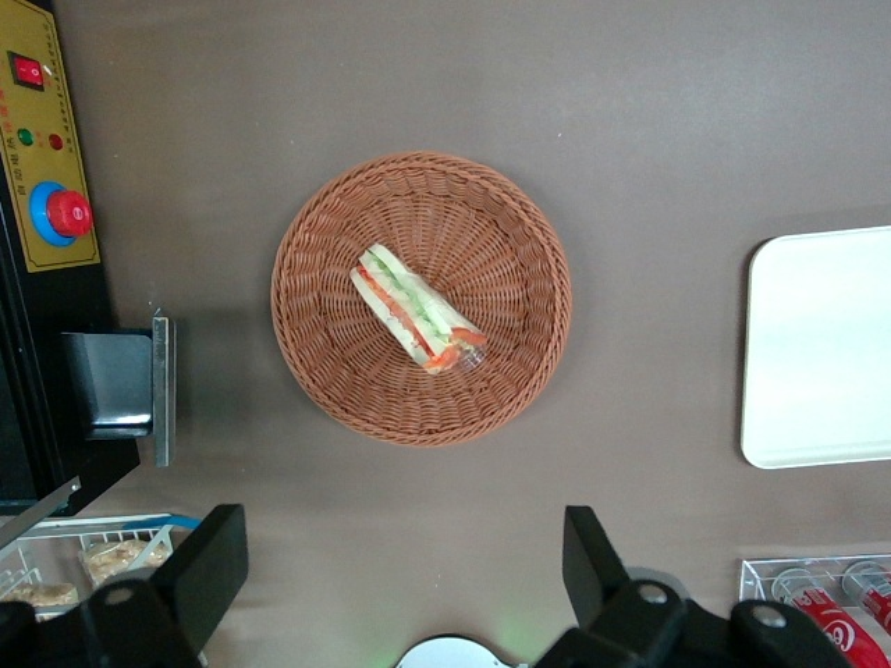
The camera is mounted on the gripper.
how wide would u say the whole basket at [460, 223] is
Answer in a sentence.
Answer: It's about 29.1 centimeters across.
